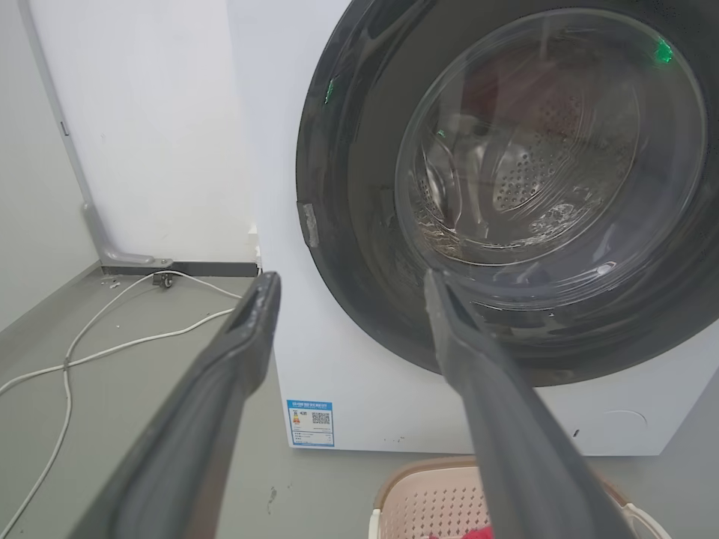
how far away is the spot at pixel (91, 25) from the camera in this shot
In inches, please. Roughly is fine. 32 inches
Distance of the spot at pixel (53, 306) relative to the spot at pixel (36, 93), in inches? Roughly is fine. 23 inches
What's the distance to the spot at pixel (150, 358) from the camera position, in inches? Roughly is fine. 35 inches
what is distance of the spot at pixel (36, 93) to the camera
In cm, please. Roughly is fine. 84 centimetres
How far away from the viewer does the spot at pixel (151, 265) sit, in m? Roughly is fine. 1.15 metres
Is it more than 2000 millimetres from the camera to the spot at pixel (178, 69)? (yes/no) no
